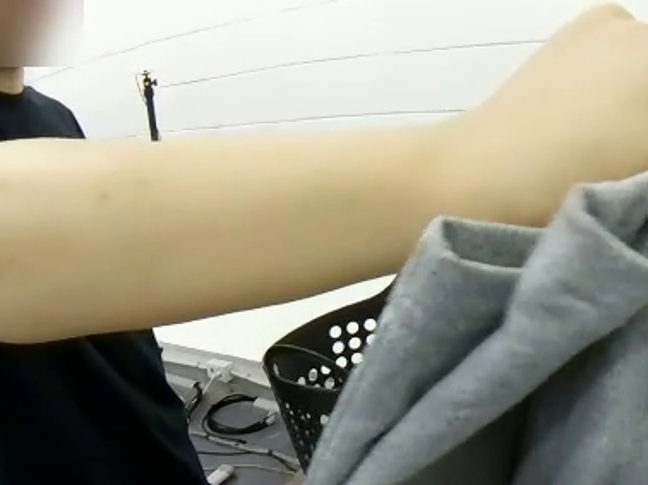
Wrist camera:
Point (119, 65) sits 2.6 metres from the camera.
Point (360, 67) appears at a camera distance of 2.0 metres.
The scene depth at point (153, 47) is 2.5 metres.
From where the picture was taken, point (486, 43) is about 1.8 metres away.
